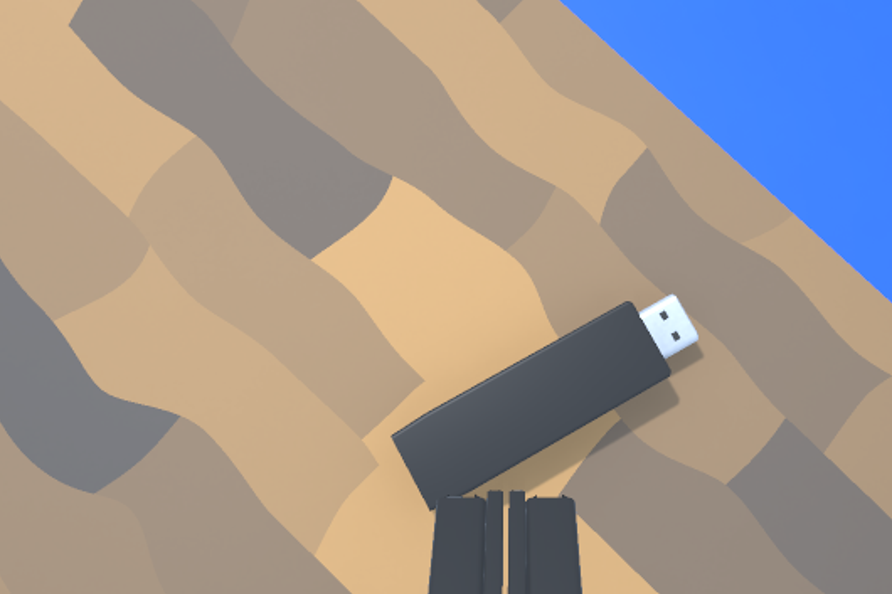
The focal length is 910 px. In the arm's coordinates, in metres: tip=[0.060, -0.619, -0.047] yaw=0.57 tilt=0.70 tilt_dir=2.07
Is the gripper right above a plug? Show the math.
Plug: pixel (542, 397)
Spot straight below the gripper: (492, 523)
Offset right in the picture ~ 0.007 m
Offset up in the picture ~ 0.019 m
Picture right, in the arm's axes = (cos(yaw), sin(yaw)) = (cos(0.57), sin(0.57)) = (0.842, 0.540)
Picture up, in the arm's axes = (-sin(yaw), cos(yaw)) = (-0.540, 0.842)
Move = offset right * picture right + offset up * picture up = 0.007 * (0.842, 0.540) + 0.019 * (-0.540, 0.842) = (-0.004, 0.020) m
Goal = tip + move = (0.060, -0.619) + (-0.004, 0.020) = (0.056, -0.599) m
Distance to move = sqrt((-0.004)**2 + 0.020**2) = 0.02040 m
Lined up (within 0.02 m)? 0.02040 >= 0.02, so no
